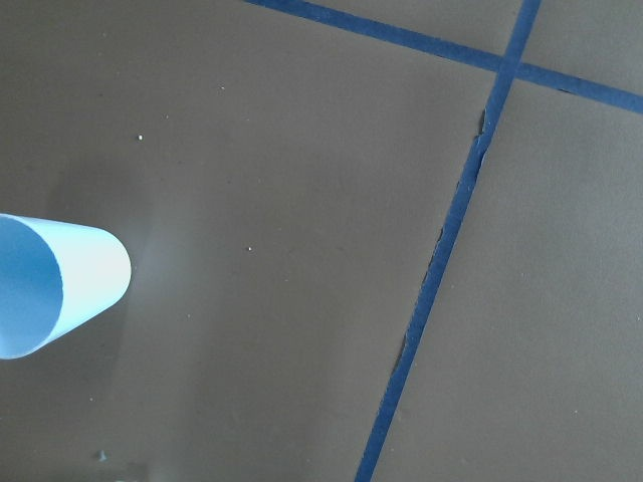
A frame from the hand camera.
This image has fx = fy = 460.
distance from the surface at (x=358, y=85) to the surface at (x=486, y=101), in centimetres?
8.0
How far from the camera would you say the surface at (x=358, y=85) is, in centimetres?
29.4
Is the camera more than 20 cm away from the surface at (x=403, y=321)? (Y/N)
Y
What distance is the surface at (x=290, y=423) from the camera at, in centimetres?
31.2
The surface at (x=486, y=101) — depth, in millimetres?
285
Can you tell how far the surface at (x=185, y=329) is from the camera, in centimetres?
31.8
